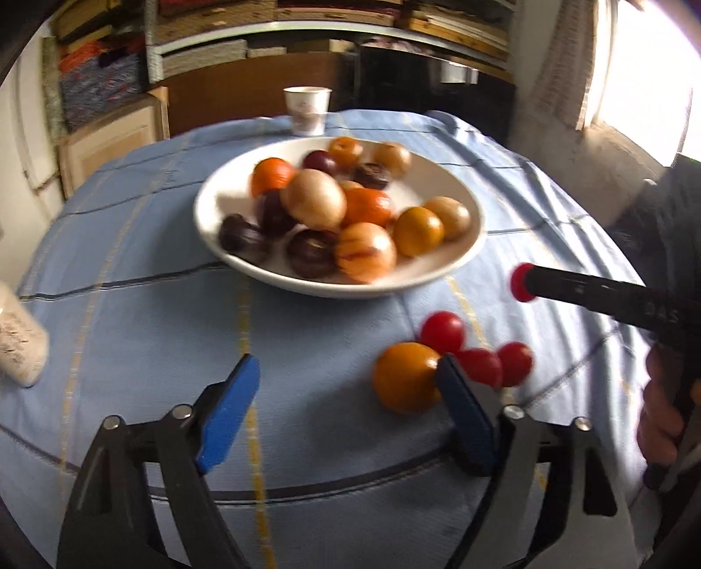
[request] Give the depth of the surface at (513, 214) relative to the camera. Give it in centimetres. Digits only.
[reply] 28.8
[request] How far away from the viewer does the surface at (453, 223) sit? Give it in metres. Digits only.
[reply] 0.199
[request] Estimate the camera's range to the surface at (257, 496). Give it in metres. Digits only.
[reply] 0.100
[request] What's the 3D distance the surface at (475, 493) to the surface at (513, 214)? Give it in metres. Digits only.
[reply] 0.311
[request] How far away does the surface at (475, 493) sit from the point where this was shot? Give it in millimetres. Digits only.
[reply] 103
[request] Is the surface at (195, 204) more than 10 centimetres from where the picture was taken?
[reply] Yes.
